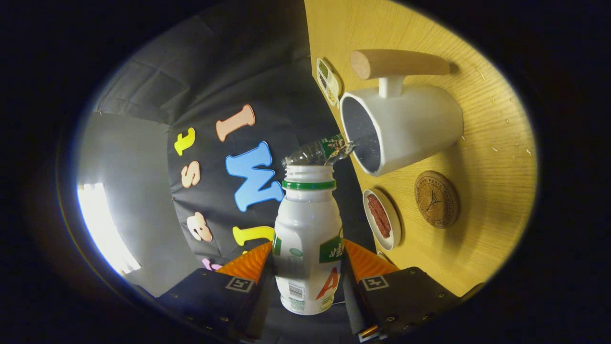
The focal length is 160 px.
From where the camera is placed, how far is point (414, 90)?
0.082 meters

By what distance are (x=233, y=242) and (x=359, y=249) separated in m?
0.909

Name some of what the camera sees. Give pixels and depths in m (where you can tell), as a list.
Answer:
- white cup (406,128): 0.086 m
- small white dish (381,219): 0.345 m
- wooden handle (396,63)
- white bottle (308,248): 0.090 m
- round cork coaster (437,198): 0.151 m
- small printed card (327,81): 0.397 m

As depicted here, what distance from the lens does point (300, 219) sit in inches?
3.75

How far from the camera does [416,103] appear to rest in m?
0.081

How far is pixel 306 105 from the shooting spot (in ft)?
2.616

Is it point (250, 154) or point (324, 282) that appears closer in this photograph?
point (324, 282)

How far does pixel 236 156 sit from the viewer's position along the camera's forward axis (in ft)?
2.724

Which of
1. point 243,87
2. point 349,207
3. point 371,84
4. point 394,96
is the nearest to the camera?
point 394,96

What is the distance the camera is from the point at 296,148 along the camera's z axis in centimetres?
78.2

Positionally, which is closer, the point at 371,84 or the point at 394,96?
the point at 394,96

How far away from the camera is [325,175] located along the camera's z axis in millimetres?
101

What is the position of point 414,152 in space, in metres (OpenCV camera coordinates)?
(0.078, -0.017, 0.093)

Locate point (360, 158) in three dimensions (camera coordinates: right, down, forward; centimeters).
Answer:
(5.2, -1.5, 14.3)

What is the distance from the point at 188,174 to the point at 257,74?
91.1 cm

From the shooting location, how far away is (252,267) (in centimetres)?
8.3

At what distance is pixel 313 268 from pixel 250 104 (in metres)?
1.003

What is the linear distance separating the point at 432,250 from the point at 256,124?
3.111 feet
